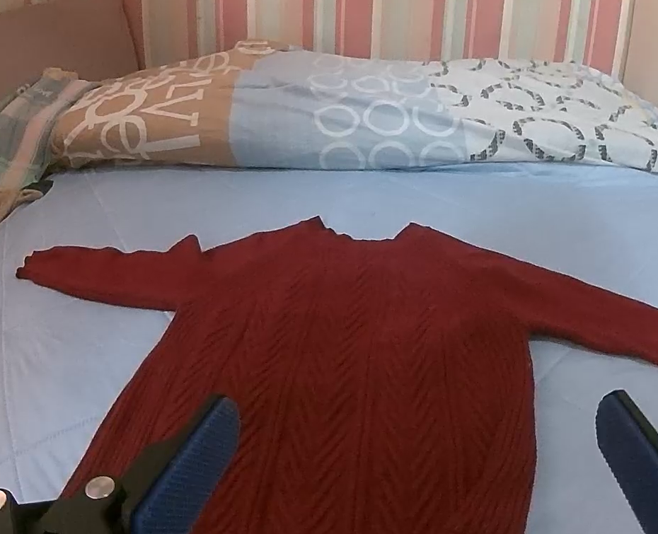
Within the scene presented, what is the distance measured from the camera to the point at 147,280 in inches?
22.49

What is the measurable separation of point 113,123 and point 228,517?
93.7cm

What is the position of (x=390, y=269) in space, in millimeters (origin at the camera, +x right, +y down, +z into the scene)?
(78, 3, 552)

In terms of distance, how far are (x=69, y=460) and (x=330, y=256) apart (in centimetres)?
41.4

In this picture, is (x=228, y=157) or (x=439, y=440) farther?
(x=228, y=157)

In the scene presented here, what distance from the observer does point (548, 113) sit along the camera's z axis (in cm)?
85.7

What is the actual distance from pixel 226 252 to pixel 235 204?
6.56 inches

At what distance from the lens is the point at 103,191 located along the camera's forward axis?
889 millimetres

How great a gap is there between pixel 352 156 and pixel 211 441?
80.7 centimetres

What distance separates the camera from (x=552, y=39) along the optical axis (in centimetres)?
143.3

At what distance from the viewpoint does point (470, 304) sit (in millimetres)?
482

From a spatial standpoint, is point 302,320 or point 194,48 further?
point 194,48

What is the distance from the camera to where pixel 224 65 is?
1.308 m

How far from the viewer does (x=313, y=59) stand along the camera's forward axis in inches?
44.47

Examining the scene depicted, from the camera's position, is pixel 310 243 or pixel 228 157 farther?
pixel 228 157

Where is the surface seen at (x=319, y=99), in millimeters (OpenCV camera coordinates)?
(-30, -350, 872)

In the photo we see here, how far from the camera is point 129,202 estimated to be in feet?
2.687

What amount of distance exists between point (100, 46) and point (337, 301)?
166.9cm

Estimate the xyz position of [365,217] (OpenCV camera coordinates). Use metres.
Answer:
(0.058, -0.080, 0.701)

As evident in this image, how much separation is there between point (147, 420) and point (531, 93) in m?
1.040

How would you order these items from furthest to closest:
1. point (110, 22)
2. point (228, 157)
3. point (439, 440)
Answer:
point (110, 22) → point (228, 157) → point (439, 440)

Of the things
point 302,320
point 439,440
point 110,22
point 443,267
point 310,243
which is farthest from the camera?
point 110,22

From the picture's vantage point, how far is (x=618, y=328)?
1.414 ft
